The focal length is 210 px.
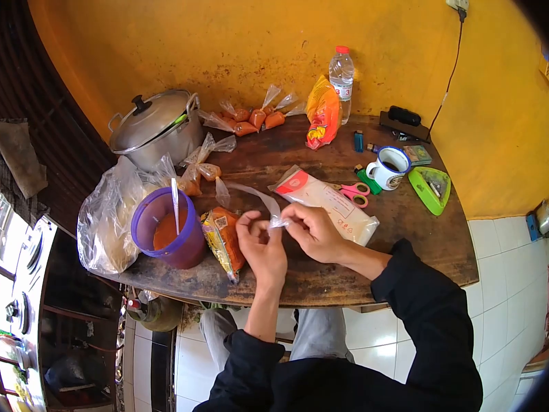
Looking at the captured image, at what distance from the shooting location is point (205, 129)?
0.535m

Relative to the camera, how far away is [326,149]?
49.7 centimetres

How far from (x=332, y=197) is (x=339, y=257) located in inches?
5.21

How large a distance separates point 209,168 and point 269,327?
1.138ft

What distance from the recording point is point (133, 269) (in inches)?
14.86

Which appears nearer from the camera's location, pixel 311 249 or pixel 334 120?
pixel 311 249

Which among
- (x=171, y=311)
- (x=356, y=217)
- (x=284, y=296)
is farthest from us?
(x=171, y=311)

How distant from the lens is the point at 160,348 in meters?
1.286

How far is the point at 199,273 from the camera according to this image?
1.201ft

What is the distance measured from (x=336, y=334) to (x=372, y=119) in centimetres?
61.3

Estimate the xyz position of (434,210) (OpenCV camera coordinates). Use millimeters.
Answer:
(355, 8, 370)

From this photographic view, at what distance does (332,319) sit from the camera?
1.606 ft

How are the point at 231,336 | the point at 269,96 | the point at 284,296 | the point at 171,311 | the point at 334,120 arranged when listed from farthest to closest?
the point at 171,311
the point at 269,96
the point at 334,120
the point at 284,296
the point at 231,336

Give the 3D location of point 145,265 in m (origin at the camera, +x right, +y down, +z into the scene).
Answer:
(-0.275, 0.128, 0.380)

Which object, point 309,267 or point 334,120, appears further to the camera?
point 334,120

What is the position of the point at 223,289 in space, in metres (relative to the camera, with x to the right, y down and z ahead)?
(-0.090, 0.149, 0.350)

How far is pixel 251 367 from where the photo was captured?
25.5 centimetres

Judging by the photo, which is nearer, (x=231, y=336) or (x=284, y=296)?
(x=231, y=336)

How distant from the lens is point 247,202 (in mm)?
437

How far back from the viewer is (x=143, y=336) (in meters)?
0.935

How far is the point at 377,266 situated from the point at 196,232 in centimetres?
30.4

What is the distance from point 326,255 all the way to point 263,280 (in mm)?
98

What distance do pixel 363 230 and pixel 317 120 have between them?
1.013ft
